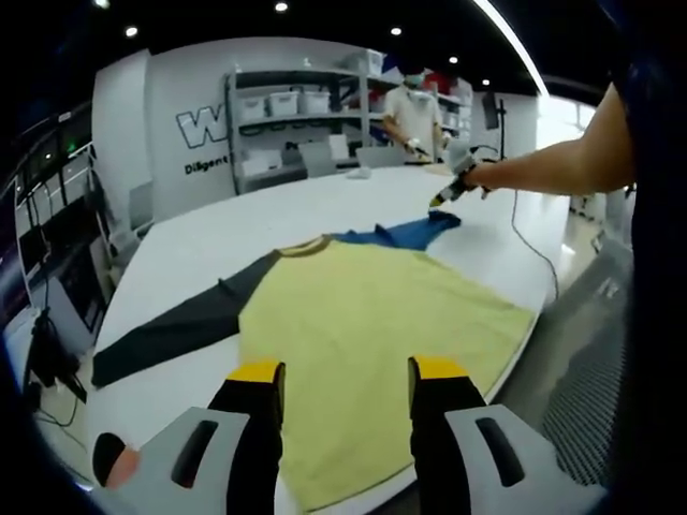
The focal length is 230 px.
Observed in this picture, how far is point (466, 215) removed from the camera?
624mm

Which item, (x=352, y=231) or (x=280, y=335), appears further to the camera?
(x=352, y=231)

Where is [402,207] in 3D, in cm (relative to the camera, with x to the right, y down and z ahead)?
(16.9, -15.5, 69.3)

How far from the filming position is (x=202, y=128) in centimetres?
185.6

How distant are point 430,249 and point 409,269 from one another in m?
0.099

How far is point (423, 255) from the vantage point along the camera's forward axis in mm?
413

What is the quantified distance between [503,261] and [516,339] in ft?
0.721

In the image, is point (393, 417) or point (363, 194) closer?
point (393, 417)

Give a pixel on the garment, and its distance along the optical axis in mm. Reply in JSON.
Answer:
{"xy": [365, 322], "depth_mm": 286}

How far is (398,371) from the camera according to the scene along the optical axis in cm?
21.9

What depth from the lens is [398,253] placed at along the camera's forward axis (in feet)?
1.412

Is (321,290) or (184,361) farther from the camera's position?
(321,290)

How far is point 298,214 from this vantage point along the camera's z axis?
2.245 feet

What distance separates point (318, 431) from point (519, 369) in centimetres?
23.4

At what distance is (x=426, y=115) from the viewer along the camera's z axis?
1.462 meters

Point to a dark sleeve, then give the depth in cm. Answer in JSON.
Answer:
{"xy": [172, 327], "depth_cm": 26.5}

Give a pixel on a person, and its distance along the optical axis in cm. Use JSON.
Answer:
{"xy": [413, 107], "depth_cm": 142.6}

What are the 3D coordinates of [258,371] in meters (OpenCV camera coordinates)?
(-0.040, 0.051, 0.086)

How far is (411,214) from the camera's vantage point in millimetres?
637

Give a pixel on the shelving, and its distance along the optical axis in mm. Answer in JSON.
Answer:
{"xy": [290, 118], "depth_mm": 1856}

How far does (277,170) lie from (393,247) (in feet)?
6.607
